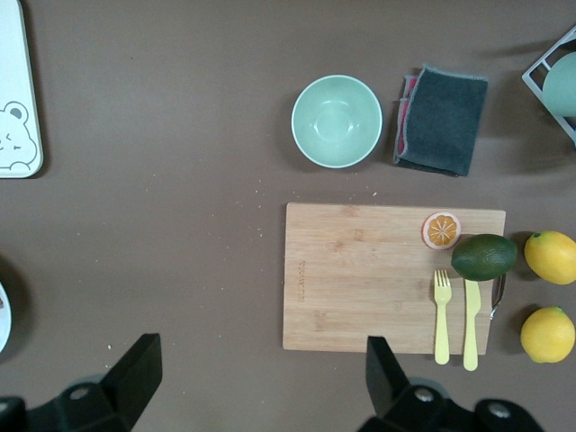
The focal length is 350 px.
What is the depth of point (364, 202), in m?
0.53
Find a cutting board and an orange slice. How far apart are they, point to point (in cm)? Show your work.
Cutting board: at (358, 263), depth: about 53.4 cm
Orange slice: at (441, 229), depth: about 51.7 cm
Difference across the image: about 13.1 cm
Depth difference = 53.4 - 51.7 = 1.7 cm
Distance = sqrt(difference across the image^2 + depth difference^2) = sqrt(13.1^2 + 1.7^2) = 13.2 cm
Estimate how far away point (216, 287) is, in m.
0.56
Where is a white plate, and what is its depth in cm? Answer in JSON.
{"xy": [4, 310], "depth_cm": 53.7}
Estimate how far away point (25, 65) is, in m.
0.50
